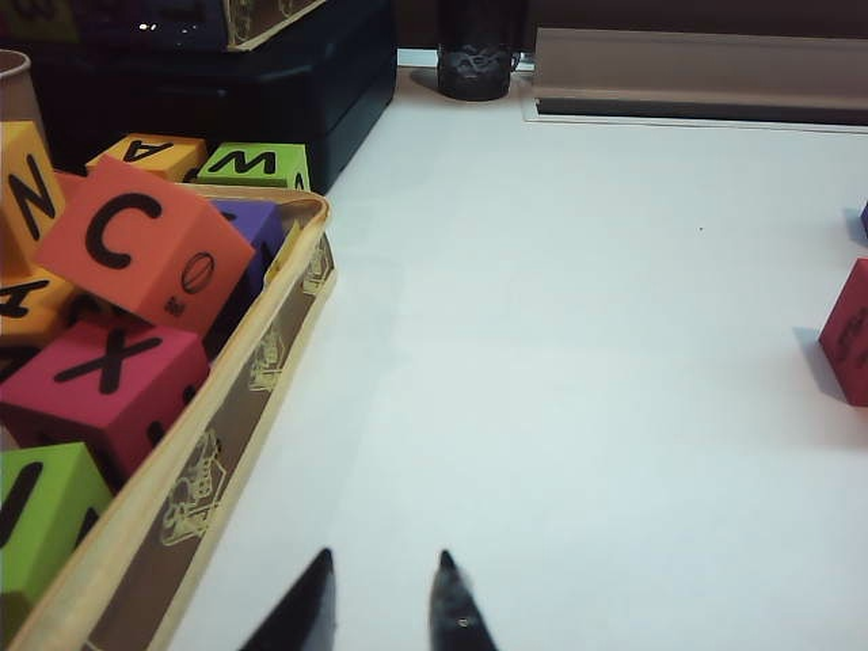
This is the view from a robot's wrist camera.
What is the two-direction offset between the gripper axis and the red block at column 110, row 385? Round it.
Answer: left 0.11 metres / down 0.04 metres
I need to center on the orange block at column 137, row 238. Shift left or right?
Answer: left
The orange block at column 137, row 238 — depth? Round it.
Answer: 0.23 metres
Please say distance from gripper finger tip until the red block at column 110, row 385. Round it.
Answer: 0.16 metres
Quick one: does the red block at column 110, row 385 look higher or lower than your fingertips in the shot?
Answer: higher
